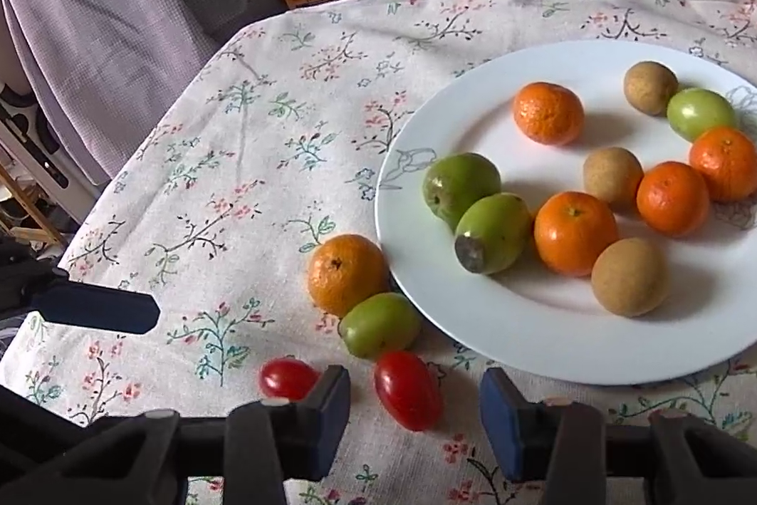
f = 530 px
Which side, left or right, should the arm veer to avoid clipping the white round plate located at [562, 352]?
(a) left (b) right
a
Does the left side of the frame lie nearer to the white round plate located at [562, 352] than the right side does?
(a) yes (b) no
b
